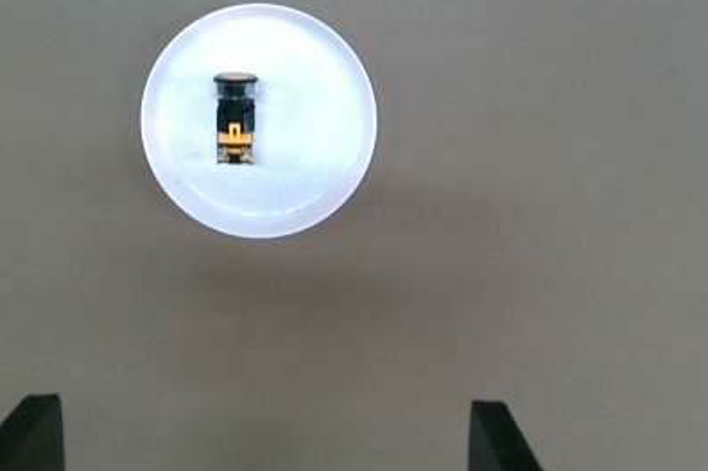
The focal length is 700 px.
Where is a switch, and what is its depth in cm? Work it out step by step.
Pixel: (233, 117)
Edges: (235, 74), (235, 163)
Size in the image = 163 − 74 = 89 px
True size ≈ 6.9 cm
Depth = focal length × true size / size in the image = 700 × 6.9 / 89 = 54.3 cm
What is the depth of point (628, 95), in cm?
57.1
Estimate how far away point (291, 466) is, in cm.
61.3
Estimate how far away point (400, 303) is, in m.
0.593
